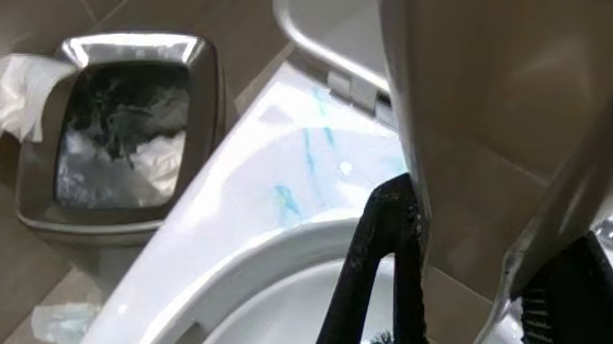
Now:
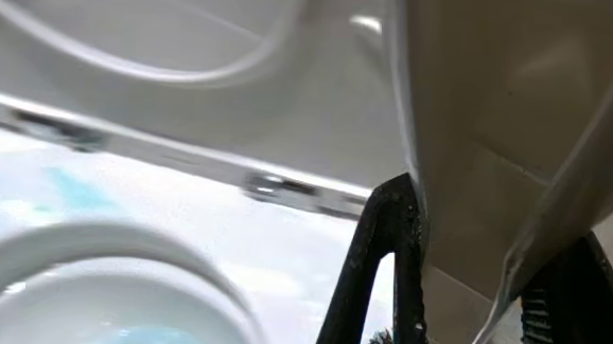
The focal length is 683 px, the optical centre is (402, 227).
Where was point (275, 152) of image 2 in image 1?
out of view
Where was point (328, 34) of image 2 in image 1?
out of view
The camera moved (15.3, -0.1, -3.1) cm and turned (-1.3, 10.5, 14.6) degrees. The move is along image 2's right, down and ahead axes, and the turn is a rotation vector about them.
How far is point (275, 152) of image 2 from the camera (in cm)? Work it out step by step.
Match in image 1: out of view, so can't triangulate
Depth by eye ~ 45.7 cm
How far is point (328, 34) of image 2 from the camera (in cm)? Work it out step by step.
Match in image 1: out of view, so can't triangulate
Depth by eye ~ 35.6 cm
